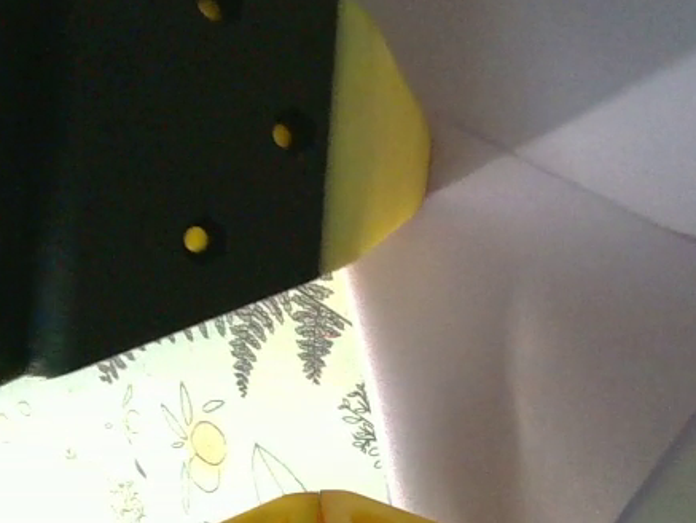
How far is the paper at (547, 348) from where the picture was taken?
10.7 centimetres

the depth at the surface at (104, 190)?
6.6 centimetres

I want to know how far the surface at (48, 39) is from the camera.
6.5 centimetres

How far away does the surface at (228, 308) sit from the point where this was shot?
7.5 centimetres

